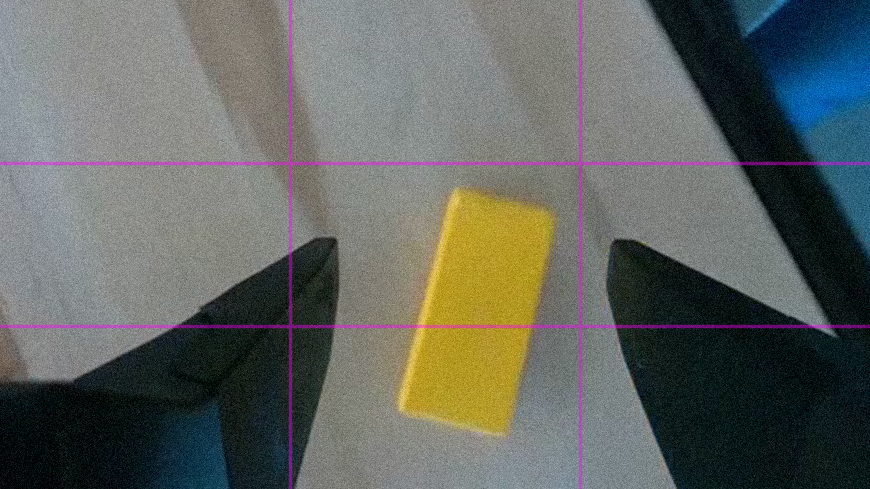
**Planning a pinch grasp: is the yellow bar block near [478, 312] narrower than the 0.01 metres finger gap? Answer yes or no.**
No

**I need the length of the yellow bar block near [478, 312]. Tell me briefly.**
Roughly 0.060 metres.

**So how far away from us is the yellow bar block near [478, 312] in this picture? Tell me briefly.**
The camera is 0.155 metres from the yellow bar block near [478, 312].

